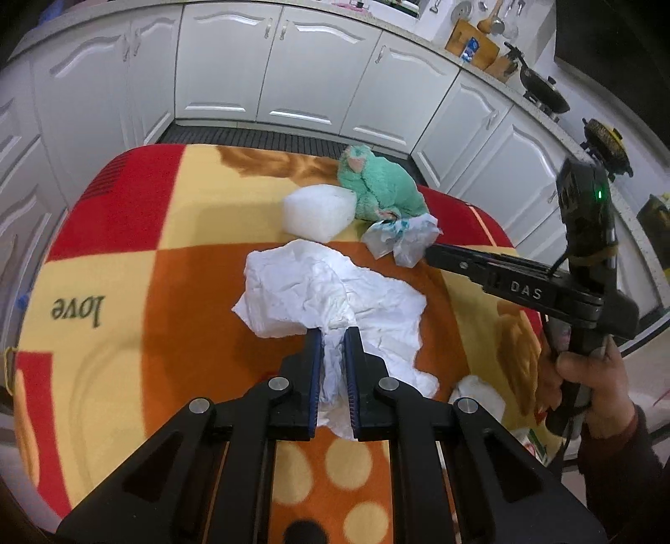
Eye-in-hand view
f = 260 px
The z-distance from the camera to pixel <399, 203> is 22.7 cm.
A string stretched from pixel <279, 134> to pixel <511, 411> would measure 142.9 cm.
Of the pair pixel <467, 370> and pixel <447, 206>, the one farther out is pixel <447, 206>.
From the lens, pixel <157, 207> is about 18.4 cm away.
Pixel <511, 411> has a depth from the camera of 18.0 cm.
